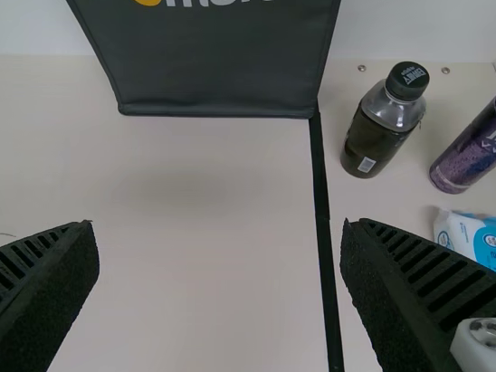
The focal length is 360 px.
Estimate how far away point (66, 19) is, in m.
0.542
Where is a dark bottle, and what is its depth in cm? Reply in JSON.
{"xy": [390, 111], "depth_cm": 38.9}
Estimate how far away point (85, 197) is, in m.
0.487
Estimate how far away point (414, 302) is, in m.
0.074
